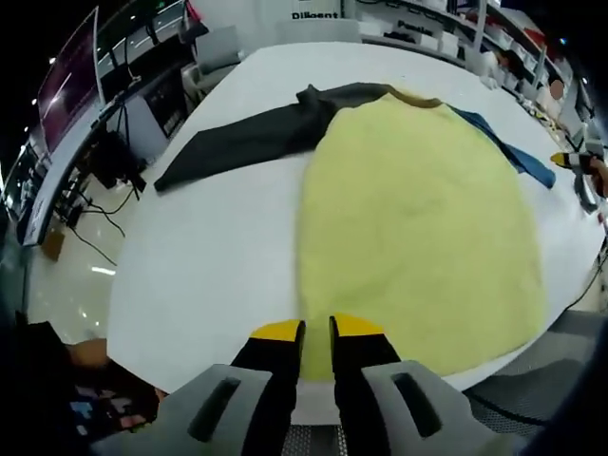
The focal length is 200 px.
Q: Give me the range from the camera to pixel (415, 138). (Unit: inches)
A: 9 inches
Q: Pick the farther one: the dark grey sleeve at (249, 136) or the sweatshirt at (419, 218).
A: the dark grey sleeve
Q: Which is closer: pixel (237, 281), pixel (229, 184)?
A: pixel (237, 281)
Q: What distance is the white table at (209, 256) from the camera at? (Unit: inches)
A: 7 inches
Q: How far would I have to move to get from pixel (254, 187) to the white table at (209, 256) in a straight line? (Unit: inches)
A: 3 inches
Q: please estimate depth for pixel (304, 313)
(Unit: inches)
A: 5 inches
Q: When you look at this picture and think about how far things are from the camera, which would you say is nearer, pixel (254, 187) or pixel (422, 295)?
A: pixel (422, 295)
